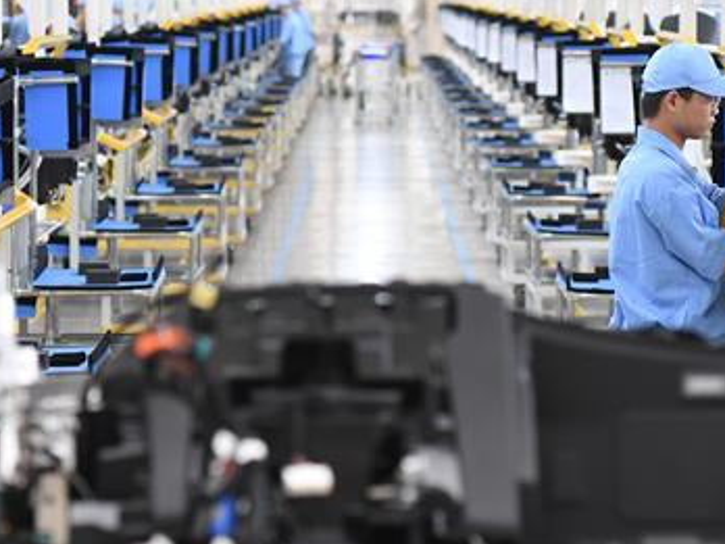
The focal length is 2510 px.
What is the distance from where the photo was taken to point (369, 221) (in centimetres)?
1813

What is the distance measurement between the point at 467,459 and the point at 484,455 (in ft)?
0.07

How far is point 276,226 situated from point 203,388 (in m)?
15.0

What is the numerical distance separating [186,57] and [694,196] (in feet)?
35.0

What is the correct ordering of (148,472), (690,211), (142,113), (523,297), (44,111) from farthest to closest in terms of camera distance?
1. (142,113)
2. (523,297)
3. (44,111)
4. (690,211)
5. (148,472)

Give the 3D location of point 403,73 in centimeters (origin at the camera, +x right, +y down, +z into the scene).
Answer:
(57, -279, 3556)

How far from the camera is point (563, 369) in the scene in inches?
121

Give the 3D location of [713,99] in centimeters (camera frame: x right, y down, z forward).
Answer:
(93, -46, 671)

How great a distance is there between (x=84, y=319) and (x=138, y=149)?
3953mm

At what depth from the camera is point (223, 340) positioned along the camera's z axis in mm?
3025

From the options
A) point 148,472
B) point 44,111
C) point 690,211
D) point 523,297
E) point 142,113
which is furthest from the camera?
point 142,113

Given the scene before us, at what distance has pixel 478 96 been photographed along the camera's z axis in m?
23.0

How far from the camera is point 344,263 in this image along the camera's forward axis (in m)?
15.7

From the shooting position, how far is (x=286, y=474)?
2.86 meters

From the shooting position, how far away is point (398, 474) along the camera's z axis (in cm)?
295

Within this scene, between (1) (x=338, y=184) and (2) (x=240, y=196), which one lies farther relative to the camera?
(1) (x=338, y=184)

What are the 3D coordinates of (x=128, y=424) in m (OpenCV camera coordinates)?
(-0.29, 0.19, 3.10)

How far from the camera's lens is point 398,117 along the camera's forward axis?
31.3m

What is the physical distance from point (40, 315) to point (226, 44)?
9.16 metres

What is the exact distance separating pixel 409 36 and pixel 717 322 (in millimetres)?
32020

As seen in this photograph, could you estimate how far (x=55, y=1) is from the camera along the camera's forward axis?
15.3m

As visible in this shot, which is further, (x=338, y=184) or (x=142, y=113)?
(x=338, y=184)

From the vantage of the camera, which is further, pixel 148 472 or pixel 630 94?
pixel 630 94
